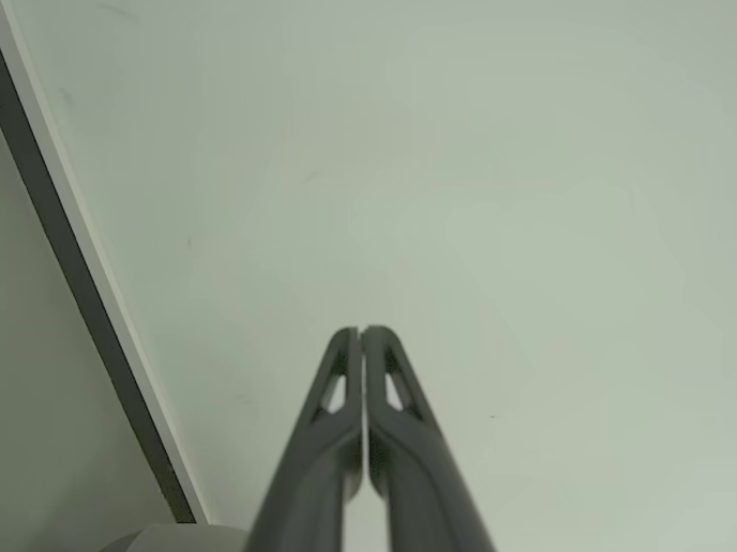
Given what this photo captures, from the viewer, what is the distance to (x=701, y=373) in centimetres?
74.1

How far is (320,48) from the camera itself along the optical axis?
57.6 cm

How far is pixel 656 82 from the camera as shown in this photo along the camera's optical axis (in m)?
0.575

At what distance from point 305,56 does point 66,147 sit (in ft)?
1.061

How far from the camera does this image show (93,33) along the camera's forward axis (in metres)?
0.576

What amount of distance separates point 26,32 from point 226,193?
0.282 m

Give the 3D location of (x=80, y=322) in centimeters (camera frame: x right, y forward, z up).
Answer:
(-42.5, 74.8, -6.9)

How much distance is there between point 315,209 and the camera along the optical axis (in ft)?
2.172

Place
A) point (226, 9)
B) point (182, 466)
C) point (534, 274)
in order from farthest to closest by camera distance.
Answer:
point (182, 466), point (534, 274), point (226, 9)

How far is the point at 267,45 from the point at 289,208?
0.617 ft

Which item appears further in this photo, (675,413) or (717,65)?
(675,413)

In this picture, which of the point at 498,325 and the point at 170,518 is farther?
the point at 170,518

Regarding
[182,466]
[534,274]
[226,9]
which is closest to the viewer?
[226,9]

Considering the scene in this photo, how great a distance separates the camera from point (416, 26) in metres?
0.562

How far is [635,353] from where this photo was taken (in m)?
0.733

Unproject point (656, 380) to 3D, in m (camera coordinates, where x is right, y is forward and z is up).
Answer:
(0.415, 0.753, -0.151)

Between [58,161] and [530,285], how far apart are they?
0.625 metres

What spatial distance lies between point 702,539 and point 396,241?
790 mm

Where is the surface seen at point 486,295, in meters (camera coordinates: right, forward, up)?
(0.159, 0.707, -0.027)

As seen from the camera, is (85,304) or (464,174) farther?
(85,304)

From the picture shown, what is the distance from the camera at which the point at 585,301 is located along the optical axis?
0.701 m

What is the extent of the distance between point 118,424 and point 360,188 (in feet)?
1.815

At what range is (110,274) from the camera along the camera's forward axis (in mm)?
719
